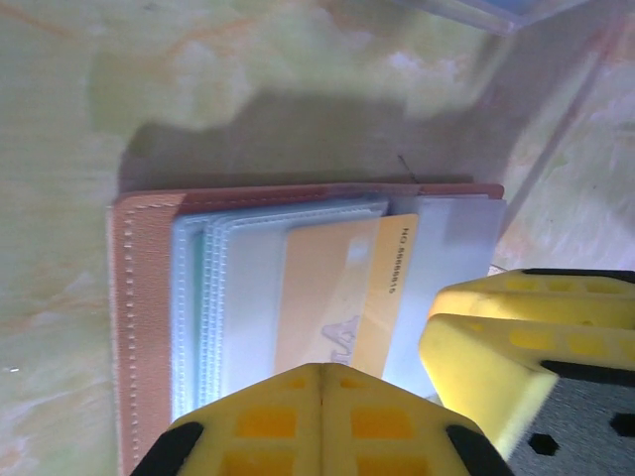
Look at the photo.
Operator: What's the depth to the gold credit card at pixel <337, 288>? Round it. Don't use digits.
Robot: twelve centimetres
Operator: Which one is more distant from the lens: point <252, 70> or point <425, 134>?
Robot: point <425, 134>
Operator: Tell me: point <445, 267> or point <92, 433>, which is nearer the camera?
Robot: point <92, 433>
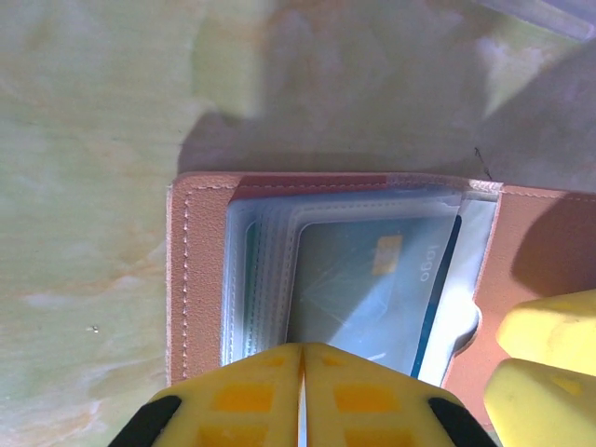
Operator: What's the depth to the card holder at pixel <197, 279>? Round it. Don't use digits.
Robot: eight centimetres
Operator: Tell me: point <218, 284> or point <478, 42>, which is nearer the camera?
Robot: point <218, 284>
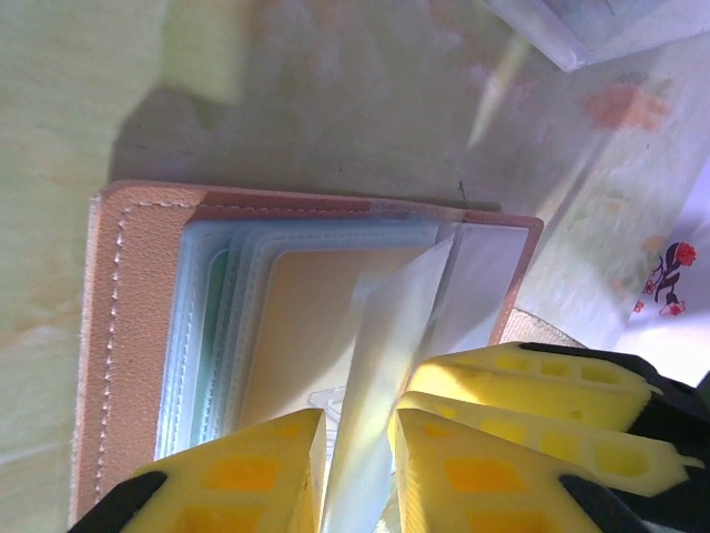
Operator: What's the depth to the yellowish credit card at pixel <311, 322>? Round it. Don't use digits.
Robot: nine centimetres
Operator: Tell me: point <482, 136> or point <320, 71>, which is nearer the camera?
Robot: point <320, 71>
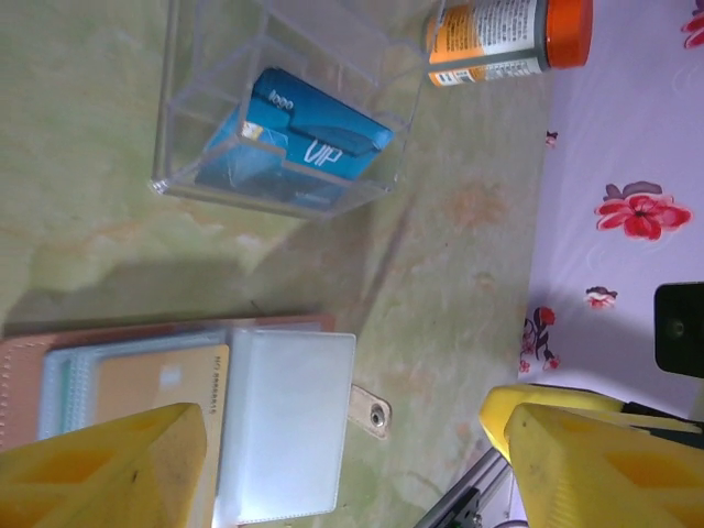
Operator: What's the depth to the yellow card at pixel <153, 381>? Round it. Don't use digits.
Robot: sixteen centimetres
Operator: Tell me: point <360, 376> or the holder at pixel <20, 385>, which is nearer the camera?
Robot: the holder at pixel <20, 385>
